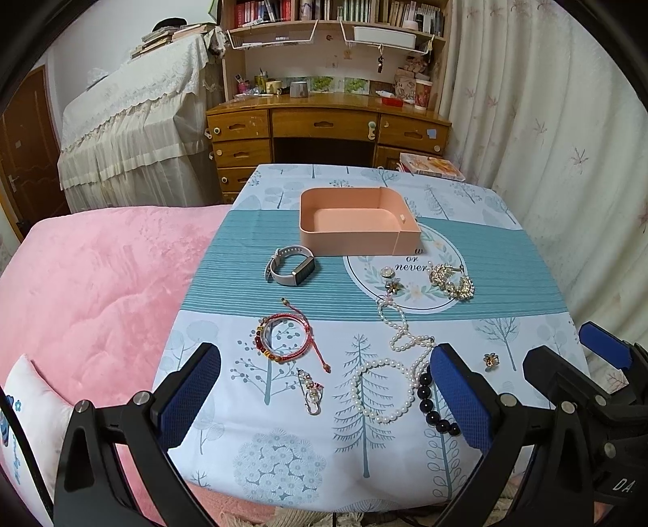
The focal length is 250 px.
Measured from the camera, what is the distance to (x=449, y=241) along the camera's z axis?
0.405m

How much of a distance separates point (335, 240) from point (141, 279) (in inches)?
19.41

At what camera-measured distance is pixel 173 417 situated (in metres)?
0.063

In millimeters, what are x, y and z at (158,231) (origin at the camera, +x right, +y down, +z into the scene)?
(-483, -129, 610)

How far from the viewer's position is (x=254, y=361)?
0.861ft

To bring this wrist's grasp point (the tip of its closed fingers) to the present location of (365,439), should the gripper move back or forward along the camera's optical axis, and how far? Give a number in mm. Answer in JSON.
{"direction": "forward", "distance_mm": 76}

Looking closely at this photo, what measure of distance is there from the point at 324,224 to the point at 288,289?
146 mm

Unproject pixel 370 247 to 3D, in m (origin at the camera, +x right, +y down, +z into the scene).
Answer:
(0.071, -0.041, 0.361)

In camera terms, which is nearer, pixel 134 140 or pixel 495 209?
pixel 495 209

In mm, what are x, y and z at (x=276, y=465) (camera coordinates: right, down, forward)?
(-44, 184, 186)

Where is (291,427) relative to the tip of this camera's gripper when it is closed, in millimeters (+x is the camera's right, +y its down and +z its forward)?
(-30, 117, 84)

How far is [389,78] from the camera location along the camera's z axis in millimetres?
1136

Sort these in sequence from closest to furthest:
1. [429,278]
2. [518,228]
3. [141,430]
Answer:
[141,430]
[429,278]
[518,228]

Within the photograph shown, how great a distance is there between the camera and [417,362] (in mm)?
259

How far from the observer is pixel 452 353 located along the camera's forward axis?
96 mm

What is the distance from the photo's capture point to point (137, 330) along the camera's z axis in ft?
1.343

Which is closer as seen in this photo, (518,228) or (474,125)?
(518,228)

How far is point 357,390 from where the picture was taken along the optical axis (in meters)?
0.239

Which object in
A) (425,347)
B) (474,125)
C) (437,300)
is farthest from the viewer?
(474,125)

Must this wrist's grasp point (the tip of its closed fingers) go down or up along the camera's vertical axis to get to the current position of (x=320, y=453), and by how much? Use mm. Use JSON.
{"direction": "down", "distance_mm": 138}

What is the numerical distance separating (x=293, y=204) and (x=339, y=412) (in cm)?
37.3

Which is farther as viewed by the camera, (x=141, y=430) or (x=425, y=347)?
(x=425, y=347)

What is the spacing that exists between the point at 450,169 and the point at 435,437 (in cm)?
98.6

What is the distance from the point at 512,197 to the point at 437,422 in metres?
0.733

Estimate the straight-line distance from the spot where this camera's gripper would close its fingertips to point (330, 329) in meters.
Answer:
0.164

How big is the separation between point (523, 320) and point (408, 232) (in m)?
0.238

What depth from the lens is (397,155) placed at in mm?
1059
